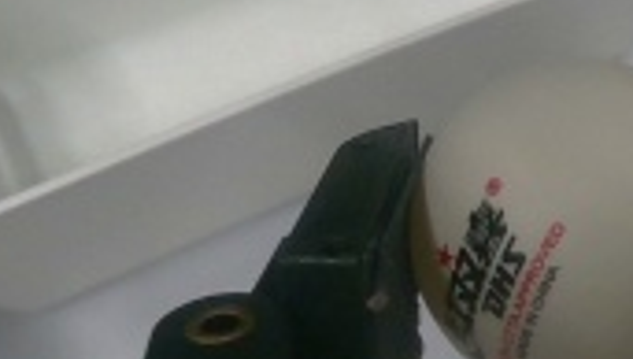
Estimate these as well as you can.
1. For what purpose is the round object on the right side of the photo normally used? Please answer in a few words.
Playing table tennis.
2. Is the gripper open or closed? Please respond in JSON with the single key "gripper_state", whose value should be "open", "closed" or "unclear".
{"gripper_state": "unclear"}
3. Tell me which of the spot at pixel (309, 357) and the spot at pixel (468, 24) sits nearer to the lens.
The spot at pixel (309, 357)
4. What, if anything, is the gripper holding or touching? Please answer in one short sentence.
The dark gripper finger appears to be touching a white ball with printed markings.
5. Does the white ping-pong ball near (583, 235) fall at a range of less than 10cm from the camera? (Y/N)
Y
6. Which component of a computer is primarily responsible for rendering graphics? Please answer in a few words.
The graphics processing unit (GPU).
